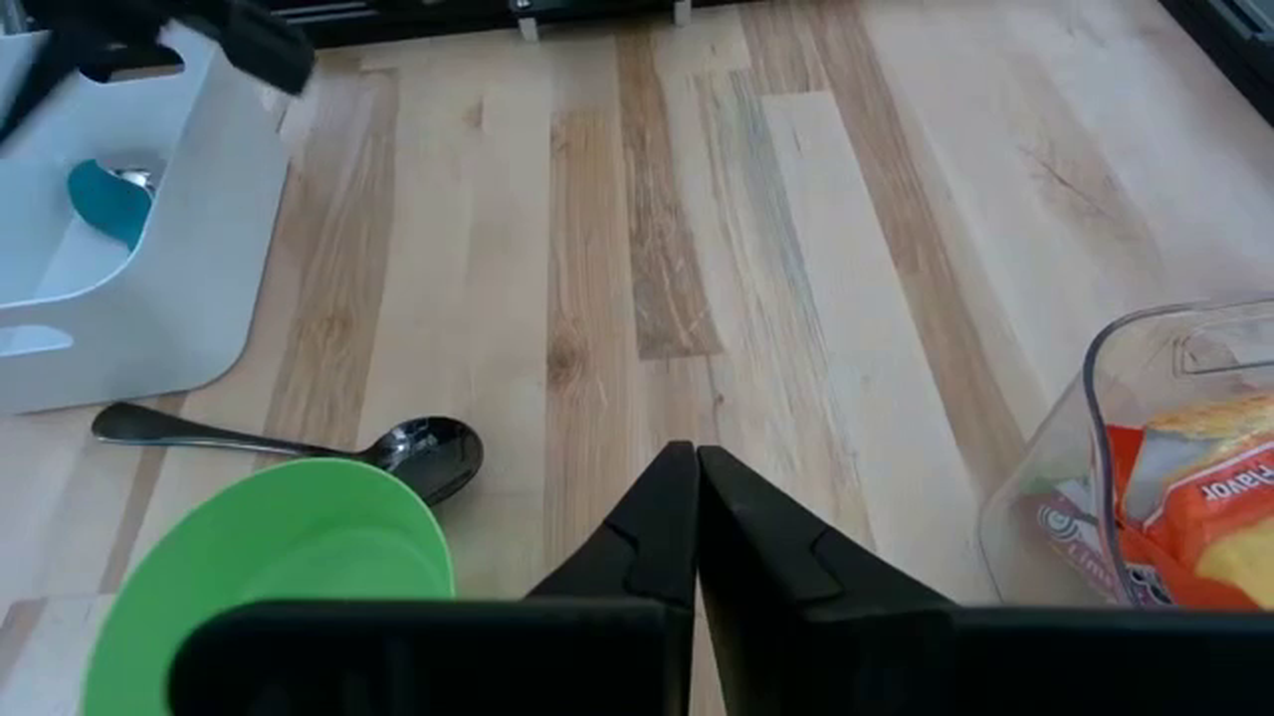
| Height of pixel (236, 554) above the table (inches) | 1.0 |
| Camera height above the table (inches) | 10.3 |
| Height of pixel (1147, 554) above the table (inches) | 2.8 |
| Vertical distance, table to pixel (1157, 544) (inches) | 2.9 |
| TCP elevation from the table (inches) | 6.2 |
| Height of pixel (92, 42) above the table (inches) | 5.4 |
